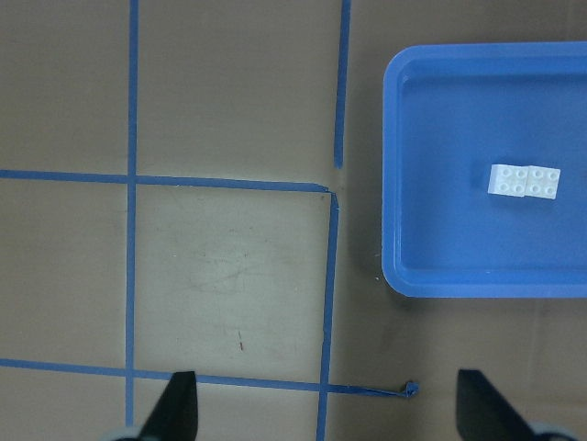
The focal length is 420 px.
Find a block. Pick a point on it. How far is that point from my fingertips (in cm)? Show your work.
Where the fingertips would meet: at (328, 374), depth ~ 16.0 cm
Block: at (508, 178), depth ~ 45.5 cm
Forward = object depth - fingertip depth = 45.5 - 16.0 = 29.5 cm
Right of the fingertips ~ 21.5 cm
Down from the fingertips ~ -10.3 cm
Total distance = sqrt(forward**2 + right**2 + down**2) = sqrt(29.5**2 + 21.5**2 + (-10.3)**2) = 37.9 cm
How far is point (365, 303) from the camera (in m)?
0.500
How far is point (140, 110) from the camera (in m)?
0.496
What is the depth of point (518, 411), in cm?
50.2
